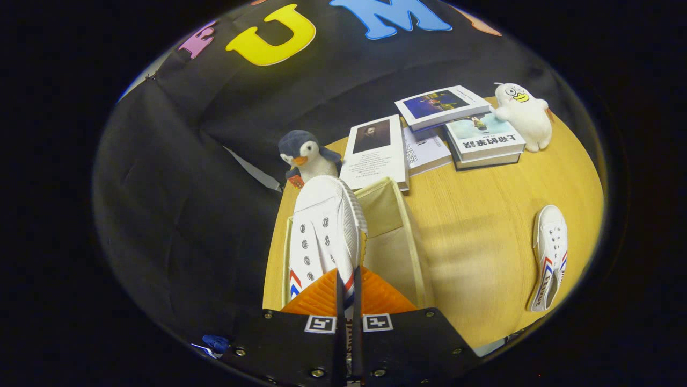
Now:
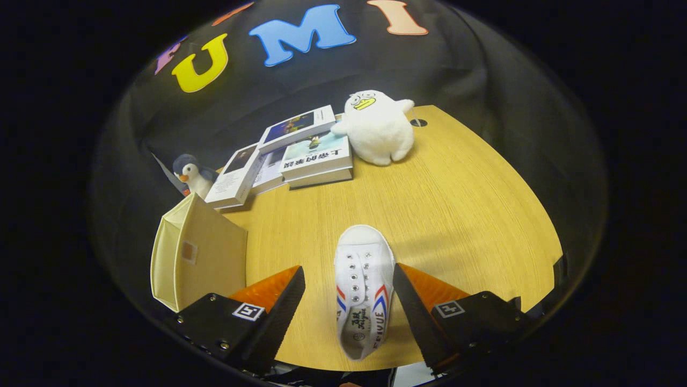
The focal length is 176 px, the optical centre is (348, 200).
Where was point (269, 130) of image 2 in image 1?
[403, 104]
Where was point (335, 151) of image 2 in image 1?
[511, 136]
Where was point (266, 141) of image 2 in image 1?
[417, 116]
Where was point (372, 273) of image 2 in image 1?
[561, 244]
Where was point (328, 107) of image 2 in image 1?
[462, 88]
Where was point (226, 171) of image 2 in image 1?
[356, 150]
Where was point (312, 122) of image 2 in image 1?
[465, 102]
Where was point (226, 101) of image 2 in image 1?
[321, 73]
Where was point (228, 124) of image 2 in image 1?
[328, 100]
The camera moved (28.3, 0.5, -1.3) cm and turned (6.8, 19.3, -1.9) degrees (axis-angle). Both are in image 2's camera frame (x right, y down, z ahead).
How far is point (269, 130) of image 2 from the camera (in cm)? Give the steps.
In image 1: (403, 104)
Lens distortion: too large to triangulate
Depth by eye ≈ 52.0 cm
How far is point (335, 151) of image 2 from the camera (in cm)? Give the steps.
In image 1: (511, 136)
Lens distortion: too large to triangulate
Depth by eye ≈ 36.8 cm
